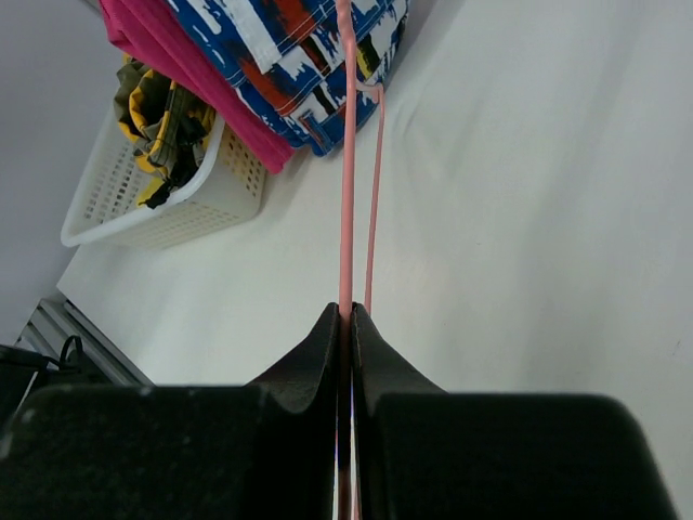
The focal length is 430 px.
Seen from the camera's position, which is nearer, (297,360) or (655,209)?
(297,360)

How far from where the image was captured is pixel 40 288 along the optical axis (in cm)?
71.0

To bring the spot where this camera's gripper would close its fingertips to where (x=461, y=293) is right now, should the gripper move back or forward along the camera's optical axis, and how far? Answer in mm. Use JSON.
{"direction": "forward", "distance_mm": 160}

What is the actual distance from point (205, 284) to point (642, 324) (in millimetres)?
413

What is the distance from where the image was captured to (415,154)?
38.6 centimetres

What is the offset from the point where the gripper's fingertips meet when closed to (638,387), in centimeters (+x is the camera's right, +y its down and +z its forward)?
(16.0, 5.2, 8.2)

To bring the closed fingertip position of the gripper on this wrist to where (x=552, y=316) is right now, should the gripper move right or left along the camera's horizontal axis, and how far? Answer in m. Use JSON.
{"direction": "right", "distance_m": 0.130}

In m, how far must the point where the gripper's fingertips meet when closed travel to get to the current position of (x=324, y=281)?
0.238

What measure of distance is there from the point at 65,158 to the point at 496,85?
2.232ft

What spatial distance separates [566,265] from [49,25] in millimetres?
788

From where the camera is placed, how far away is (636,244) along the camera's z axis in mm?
260

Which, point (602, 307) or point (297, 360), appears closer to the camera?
point (297, 360)

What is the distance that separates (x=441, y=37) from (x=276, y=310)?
319mm

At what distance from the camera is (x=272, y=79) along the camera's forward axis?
340 millimetres

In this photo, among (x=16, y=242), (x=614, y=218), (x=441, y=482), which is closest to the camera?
(x=441, y=482)

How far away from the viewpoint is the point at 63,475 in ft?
0.100

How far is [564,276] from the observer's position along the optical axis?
10.82 inches

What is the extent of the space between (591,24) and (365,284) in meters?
0.279

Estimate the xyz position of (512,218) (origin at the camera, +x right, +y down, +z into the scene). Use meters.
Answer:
(0.119, -0.033, 0.311)

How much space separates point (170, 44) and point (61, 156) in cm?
51.1

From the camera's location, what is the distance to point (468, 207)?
335 mm

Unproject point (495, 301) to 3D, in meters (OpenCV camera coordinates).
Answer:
(0.100, 0.027, 0.294)

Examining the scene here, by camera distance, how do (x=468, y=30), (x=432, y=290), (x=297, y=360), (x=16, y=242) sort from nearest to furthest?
(x=297, y=360)
(x=432, y=290)
(x=468, y=30)
(x=16, y=242)

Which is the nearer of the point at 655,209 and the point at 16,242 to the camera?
the point at 655,209

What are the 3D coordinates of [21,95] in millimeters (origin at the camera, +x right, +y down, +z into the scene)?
(-497, -251, 630)

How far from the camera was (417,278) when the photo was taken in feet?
1.100

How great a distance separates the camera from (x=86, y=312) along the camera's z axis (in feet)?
2.032
